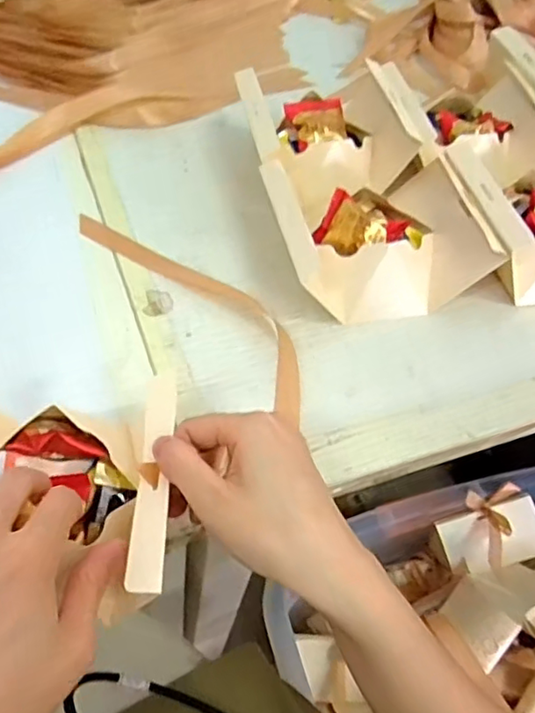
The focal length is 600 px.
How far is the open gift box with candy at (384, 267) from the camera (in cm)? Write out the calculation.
Opposite edges: (286, 245), (498, 244)
Physical size ~ 17.1 cm
Apparent size = sqrt((498 - 286)**2 + (245 - 244)**2) = 212 px
Distance from the camera = focal length * physical size / apparent size = 600 * 17.1 / 212 = 48.4 cm
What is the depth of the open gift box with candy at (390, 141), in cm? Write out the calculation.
Opposite edges: (250, 128), (424, 129)
Physical size ~ 15.8 cm
Apparent size = sqrt((424 - 250)**2 + (129 - 128)**2) = 174 px
Distance from the camera = focal length * physical size / apparent size = 600 * 15.8 / 174 = 54.5 cm
